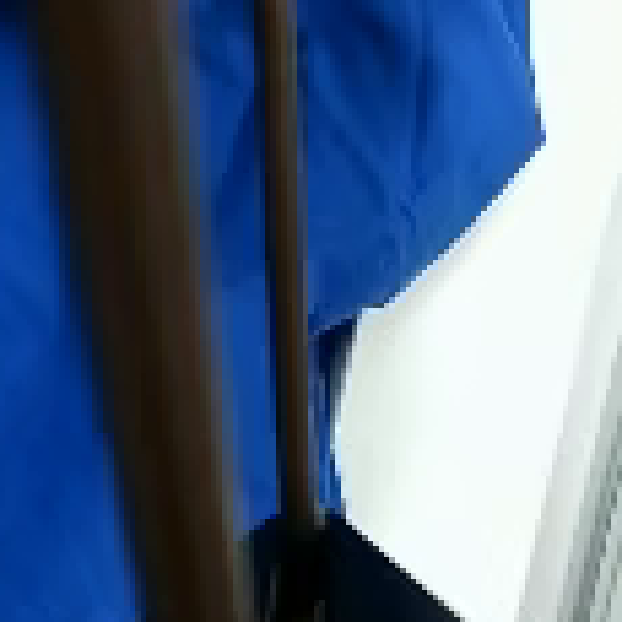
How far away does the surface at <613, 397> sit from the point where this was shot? About 0.319 meters.
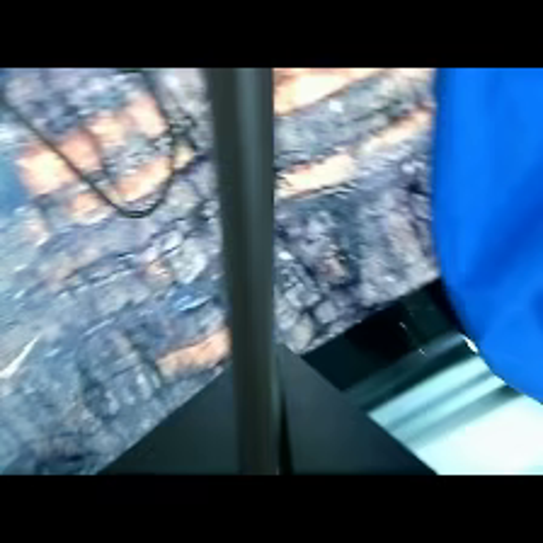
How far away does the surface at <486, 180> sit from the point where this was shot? About 0.326 meters.
